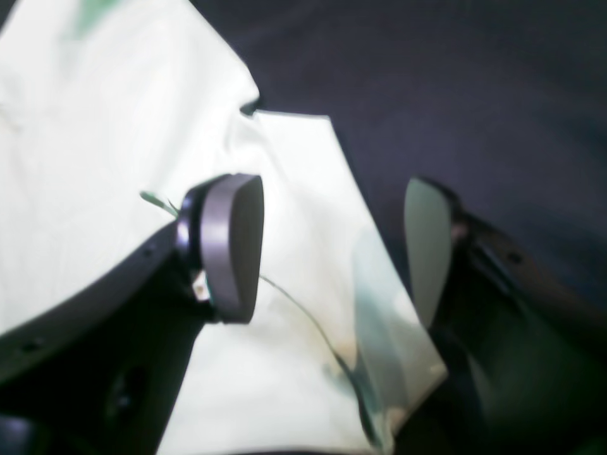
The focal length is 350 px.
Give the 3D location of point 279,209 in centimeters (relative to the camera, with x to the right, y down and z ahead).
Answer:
(-1.5, -1.2, 22.7)

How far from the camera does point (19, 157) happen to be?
316mm

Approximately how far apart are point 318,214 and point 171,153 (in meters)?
0.121

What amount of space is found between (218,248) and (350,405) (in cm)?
17.7

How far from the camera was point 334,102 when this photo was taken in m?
0.213

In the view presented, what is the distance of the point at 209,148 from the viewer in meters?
0.246

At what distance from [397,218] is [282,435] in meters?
0.166

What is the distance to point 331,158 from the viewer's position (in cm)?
21.4

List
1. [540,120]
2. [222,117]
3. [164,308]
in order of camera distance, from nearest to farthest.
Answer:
1. [164,308]
2. [540,120]
3. [222,117]

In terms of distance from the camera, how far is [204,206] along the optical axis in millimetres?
87

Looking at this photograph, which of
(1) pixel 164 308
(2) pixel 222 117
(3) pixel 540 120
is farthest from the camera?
(2) pixel 222 117

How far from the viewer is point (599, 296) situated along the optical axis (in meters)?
0.167

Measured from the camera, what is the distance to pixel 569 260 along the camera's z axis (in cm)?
17.1

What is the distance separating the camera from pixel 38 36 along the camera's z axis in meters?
0.297

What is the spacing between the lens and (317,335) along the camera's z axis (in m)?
0.221

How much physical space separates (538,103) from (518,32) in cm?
4.0

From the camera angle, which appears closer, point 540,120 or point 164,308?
point 164,308

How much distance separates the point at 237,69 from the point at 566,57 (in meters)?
0.193

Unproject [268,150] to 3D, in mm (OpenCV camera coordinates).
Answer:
(-22, -50, 229)

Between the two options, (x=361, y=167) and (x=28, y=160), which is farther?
(x=28, y=160)

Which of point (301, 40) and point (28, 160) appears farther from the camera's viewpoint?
point (28, 160)

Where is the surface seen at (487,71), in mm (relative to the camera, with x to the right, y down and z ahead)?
(101, -85, 182)

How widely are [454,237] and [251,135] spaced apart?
178 mm
